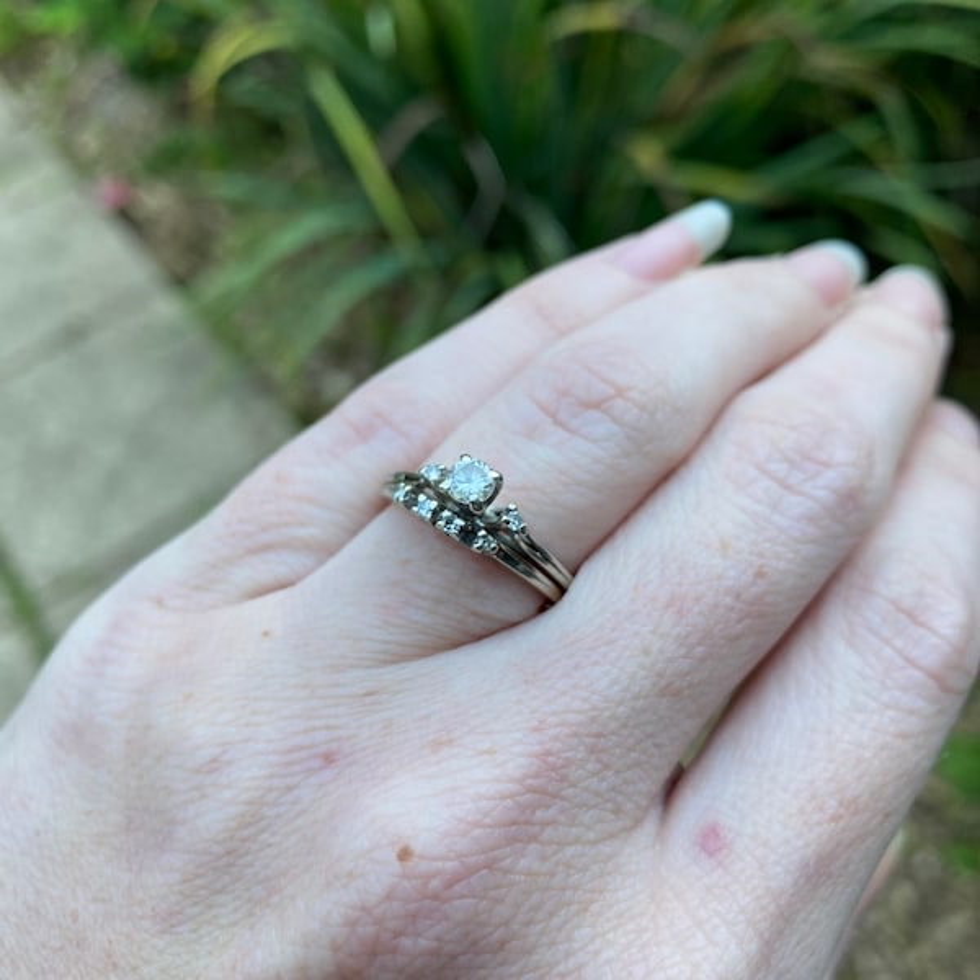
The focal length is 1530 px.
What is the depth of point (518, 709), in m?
0.13
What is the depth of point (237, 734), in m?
0.14
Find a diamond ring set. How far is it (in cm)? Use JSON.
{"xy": [479, 520], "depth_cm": 13.3}
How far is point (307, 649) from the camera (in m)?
0.14
